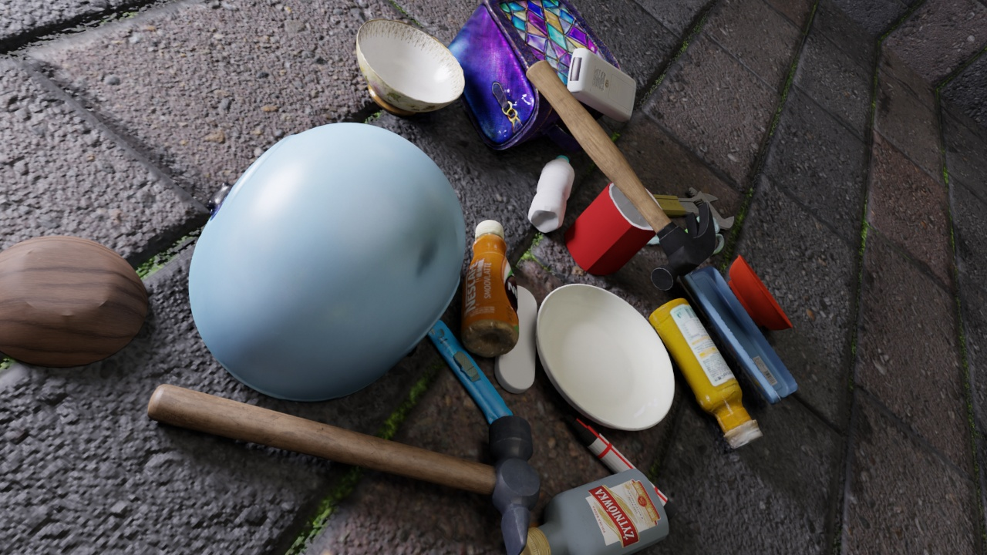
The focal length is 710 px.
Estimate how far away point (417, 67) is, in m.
0.85
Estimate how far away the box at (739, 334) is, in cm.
94.3
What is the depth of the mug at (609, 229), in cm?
90.1
